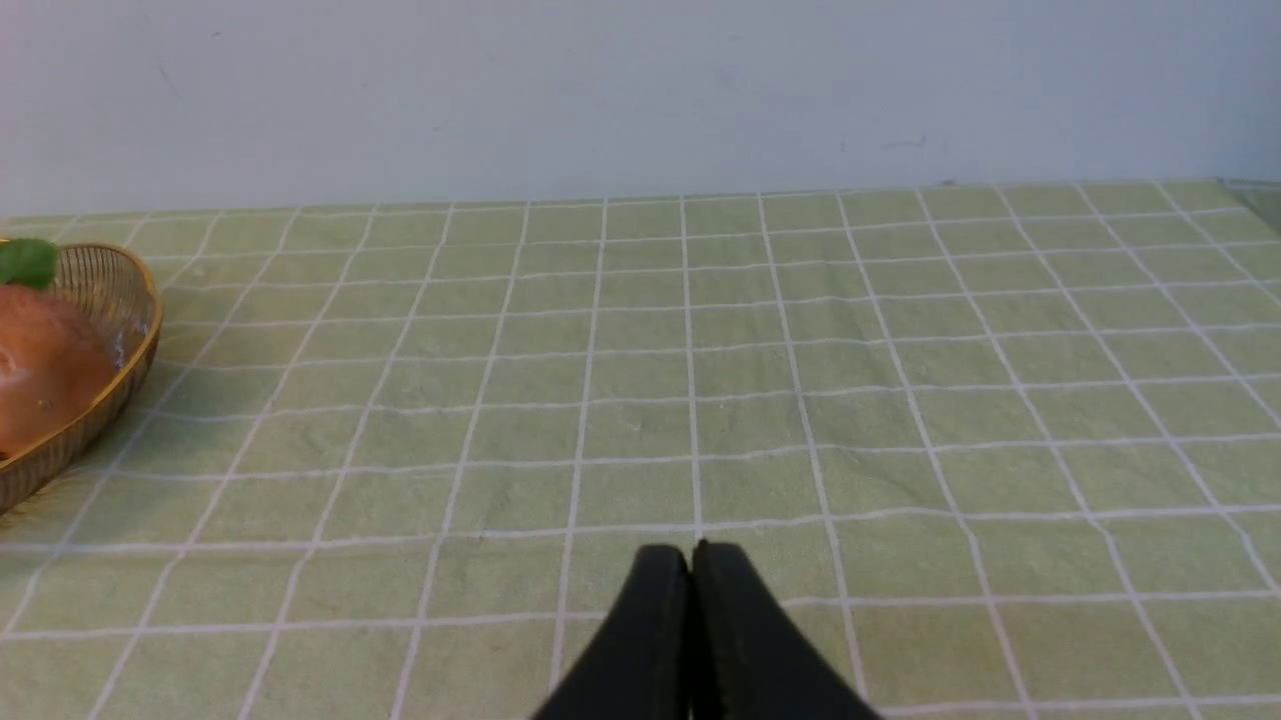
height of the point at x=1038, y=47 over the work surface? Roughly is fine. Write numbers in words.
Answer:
Three inches.
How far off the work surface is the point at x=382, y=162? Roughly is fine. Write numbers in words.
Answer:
One inch.
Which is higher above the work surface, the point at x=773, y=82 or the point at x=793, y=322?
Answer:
The point at x=773, y=82.
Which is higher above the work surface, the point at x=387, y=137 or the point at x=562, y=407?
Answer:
The point at x=387, y=137.
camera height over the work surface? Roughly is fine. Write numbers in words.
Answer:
Nine inches.
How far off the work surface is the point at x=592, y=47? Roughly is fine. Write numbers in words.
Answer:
Four inches.
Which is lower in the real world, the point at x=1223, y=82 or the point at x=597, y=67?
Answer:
The point at x=1223, y=82.
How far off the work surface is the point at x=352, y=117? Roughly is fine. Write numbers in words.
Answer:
Two inches.
